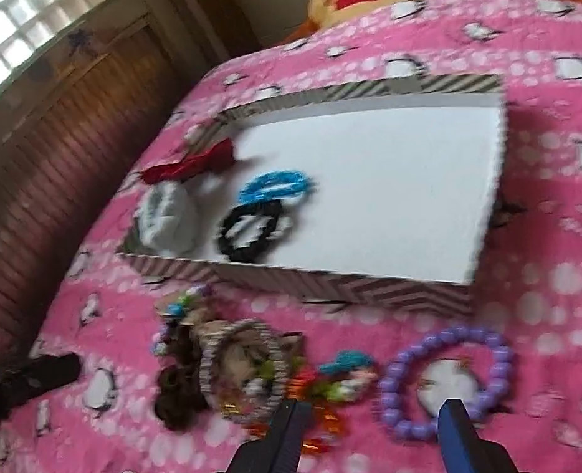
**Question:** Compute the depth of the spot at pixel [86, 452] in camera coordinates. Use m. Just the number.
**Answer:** 0.265

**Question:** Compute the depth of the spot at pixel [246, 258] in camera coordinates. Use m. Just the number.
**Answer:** 0.299

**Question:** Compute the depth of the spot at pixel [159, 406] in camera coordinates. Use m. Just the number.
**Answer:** 0.237

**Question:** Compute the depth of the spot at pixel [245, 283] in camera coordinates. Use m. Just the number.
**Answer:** 0.279

